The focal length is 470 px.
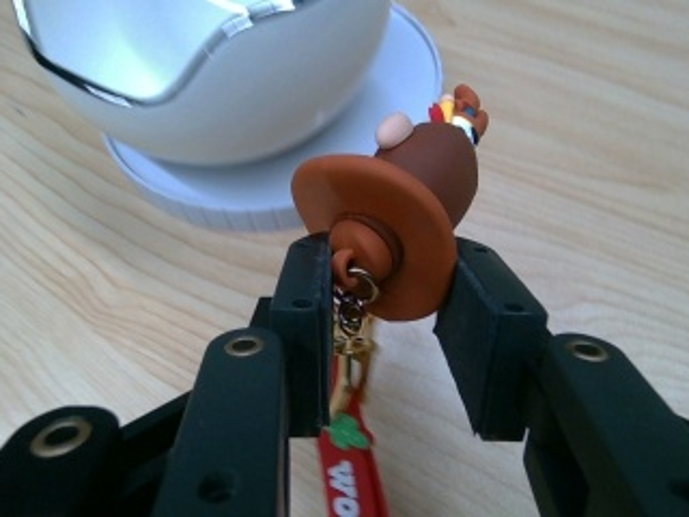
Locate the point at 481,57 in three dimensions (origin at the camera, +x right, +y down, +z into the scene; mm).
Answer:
(74, -109, 251)

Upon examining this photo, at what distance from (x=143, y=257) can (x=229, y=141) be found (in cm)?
7.2

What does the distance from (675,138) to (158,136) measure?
0.22 metres

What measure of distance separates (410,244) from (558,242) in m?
0.13

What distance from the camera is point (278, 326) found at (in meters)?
0.07

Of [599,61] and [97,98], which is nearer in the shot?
[97,98]

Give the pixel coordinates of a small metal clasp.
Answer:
[356, 317]

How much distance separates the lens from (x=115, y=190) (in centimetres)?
21.9

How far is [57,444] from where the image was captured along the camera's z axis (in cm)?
5.7

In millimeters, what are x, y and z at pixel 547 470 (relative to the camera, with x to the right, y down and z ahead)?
(29, 30, 66)

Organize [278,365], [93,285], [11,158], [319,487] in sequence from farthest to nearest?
[11,158] > [93,285] > [319,487] > [278,365]

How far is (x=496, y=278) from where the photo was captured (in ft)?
0.27

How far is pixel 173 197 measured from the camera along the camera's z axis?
19.7 centimetres

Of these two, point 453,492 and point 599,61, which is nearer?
point 453,492

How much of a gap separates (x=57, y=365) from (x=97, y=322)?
2.1cm

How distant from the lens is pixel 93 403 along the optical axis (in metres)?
0.17

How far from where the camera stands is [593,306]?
175 mm

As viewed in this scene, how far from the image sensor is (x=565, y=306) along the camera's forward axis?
17.6 centimetres
